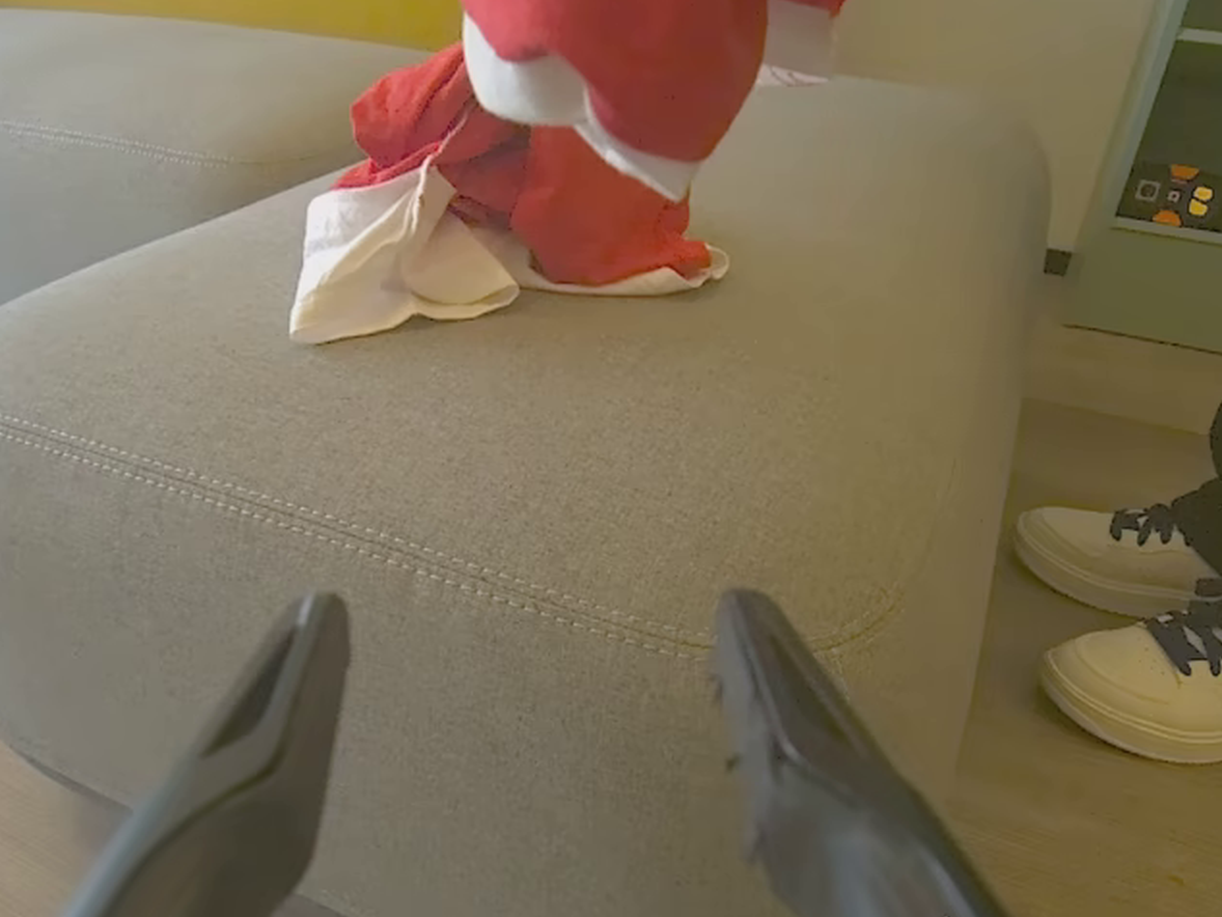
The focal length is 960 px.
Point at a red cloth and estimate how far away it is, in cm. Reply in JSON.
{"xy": [595, 222], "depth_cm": 47.7}
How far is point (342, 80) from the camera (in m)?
1.022
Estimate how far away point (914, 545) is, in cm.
39.1
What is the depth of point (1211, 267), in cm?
137.6
